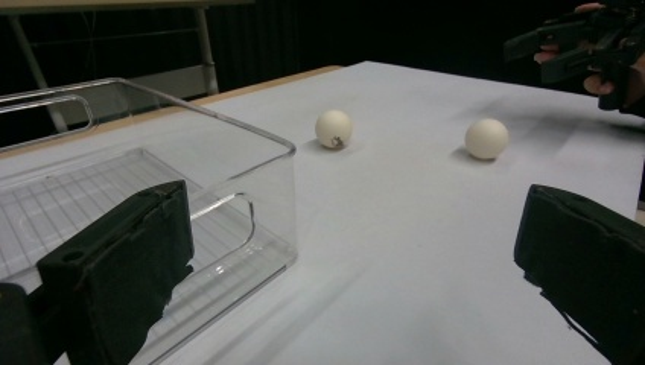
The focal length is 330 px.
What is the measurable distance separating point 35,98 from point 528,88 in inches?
26.31

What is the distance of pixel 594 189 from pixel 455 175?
11.8 centimetres

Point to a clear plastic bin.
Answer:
(251, 149)

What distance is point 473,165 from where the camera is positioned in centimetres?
33.0

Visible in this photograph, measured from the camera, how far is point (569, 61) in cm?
33.2

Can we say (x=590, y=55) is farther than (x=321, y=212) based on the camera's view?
Yes

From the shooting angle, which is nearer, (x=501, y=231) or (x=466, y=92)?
(x=501, y=231)

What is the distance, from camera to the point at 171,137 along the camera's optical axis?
11.42 inches

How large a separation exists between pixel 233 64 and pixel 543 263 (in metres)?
1.724

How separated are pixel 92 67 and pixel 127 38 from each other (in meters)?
0.176

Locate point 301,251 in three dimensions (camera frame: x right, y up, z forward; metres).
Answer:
(-0.014, -0.047, 0.225)

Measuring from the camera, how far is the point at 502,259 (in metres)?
0.218

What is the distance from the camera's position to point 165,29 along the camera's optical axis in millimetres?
1366

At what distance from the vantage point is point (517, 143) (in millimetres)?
374

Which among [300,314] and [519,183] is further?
[519,183]

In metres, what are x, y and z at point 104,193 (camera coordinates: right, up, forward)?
(-0.190, -0.010, 0.286)

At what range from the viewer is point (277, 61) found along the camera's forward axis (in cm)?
172.7

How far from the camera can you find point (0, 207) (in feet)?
0.878
